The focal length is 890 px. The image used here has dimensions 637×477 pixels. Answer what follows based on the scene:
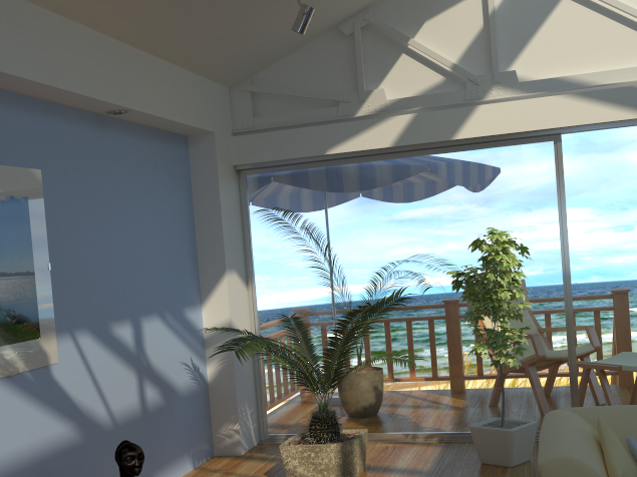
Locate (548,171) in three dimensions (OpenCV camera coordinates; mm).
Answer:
(1474, -425, 5865)

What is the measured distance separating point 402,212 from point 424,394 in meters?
1.25

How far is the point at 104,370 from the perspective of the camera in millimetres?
4670

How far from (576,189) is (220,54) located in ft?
25.0

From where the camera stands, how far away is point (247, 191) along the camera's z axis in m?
6.39

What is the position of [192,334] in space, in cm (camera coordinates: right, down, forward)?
(-84, 64, 584)

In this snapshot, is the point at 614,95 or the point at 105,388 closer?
the point at 105,388

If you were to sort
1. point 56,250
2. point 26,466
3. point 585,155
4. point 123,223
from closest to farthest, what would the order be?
point 26,466 → point 56,250 → point 123,223 → point 585,155

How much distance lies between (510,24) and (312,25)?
127 cm

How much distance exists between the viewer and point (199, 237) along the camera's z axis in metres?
6.04

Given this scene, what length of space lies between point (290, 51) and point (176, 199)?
4.40 feet

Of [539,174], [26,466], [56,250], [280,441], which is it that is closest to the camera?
[26,466]

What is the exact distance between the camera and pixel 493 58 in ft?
19.2

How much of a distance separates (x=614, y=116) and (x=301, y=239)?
217 centimetres

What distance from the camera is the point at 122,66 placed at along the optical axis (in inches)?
187

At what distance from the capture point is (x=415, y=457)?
18.4 ft

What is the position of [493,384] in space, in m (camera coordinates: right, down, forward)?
(1.16, 0.97, 5.96)

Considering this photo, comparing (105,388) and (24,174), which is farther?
(105,388)

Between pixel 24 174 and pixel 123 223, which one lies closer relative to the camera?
pixel 24 174

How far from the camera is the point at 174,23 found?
487 centimetres

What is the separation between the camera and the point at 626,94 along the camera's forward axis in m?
5.63

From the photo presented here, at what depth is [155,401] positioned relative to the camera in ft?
17.2

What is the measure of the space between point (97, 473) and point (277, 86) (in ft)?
9.94
